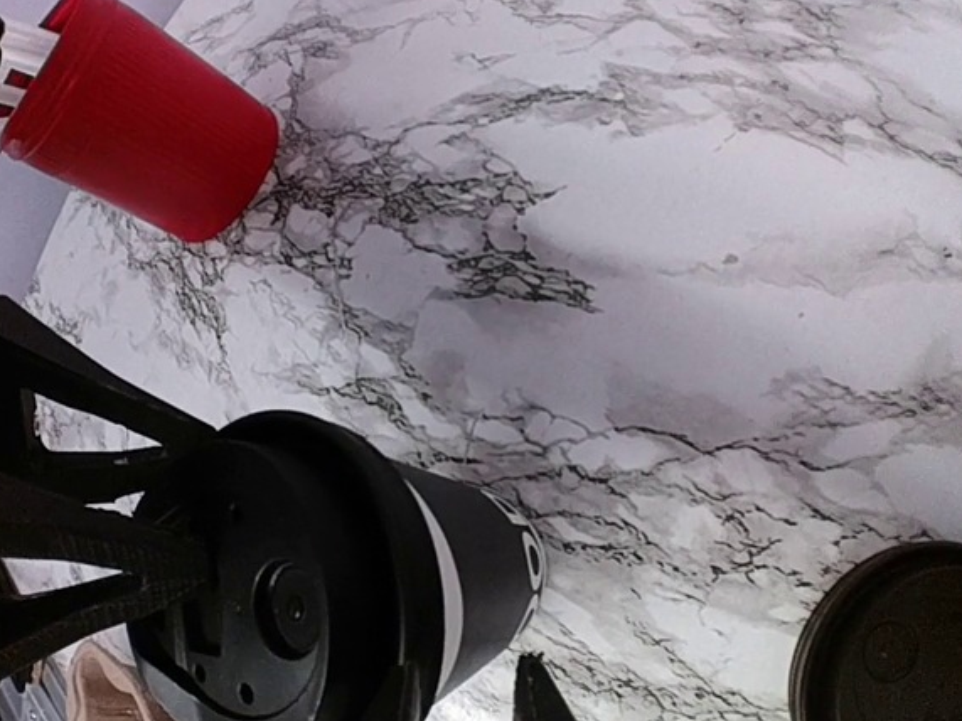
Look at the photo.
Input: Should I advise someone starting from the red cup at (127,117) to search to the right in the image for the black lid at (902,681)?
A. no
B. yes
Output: B.
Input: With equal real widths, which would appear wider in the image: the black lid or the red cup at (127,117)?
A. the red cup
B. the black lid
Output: B.
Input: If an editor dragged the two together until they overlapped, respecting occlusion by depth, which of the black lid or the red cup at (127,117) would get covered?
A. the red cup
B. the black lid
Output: A.
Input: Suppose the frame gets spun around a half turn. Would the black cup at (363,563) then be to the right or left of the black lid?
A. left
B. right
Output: B.
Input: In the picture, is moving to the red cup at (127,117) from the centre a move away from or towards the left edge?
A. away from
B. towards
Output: B.
